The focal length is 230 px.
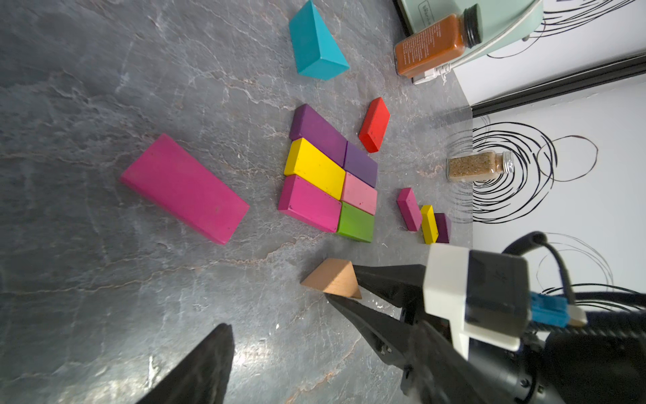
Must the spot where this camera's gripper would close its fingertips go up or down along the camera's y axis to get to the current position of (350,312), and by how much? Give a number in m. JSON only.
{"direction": "down", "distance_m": 0.037}

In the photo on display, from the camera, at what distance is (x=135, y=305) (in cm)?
11.7

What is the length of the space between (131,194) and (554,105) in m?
0.99

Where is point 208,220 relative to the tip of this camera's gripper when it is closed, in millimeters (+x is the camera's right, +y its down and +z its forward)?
(-65, -42, 35)

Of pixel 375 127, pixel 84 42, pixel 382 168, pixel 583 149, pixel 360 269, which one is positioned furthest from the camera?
pixel 583 149

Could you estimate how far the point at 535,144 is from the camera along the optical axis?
0.68 meters

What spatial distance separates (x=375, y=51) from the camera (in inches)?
12.03

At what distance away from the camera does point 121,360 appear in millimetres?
113

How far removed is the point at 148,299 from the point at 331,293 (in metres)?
0.12

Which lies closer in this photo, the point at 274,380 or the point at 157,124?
the point at 157,124

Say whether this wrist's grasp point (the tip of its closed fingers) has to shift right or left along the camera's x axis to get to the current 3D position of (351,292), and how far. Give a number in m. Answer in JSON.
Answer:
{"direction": "right", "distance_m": 0.028}

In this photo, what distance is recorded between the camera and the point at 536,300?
145 millimetres

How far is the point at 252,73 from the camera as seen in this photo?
0.17 meters

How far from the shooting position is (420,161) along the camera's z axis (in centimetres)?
40.8

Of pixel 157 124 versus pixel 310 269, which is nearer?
pixel 157 124

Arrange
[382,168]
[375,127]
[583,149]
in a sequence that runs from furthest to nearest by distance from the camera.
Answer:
1. [583,149]
2. [382,168]
3. [375,127]

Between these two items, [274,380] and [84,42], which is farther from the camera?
[274,380]

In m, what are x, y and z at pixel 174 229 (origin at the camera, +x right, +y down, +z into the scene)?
(-0.084, 0.014, 0.131)

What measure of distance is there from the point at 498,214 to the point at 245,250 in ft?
2.67

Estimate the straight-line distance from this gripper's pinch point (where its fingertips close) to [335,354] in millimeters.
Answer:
160

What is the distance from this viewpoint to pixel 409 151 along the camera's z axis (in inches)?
14.70

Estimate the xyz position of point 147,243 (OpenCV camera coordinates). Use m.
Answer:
(-0.093, 0.020, 0.122)

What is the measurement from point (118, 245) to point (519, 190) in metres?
0.91

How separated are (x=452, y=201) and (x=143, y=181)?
594mm

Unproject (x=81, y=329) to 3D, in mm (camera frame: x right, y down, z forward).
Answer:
(-110, 54, 103)

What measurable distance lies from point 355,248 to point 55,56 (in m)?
0.25

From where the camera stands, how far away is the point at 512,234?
0.67 meters
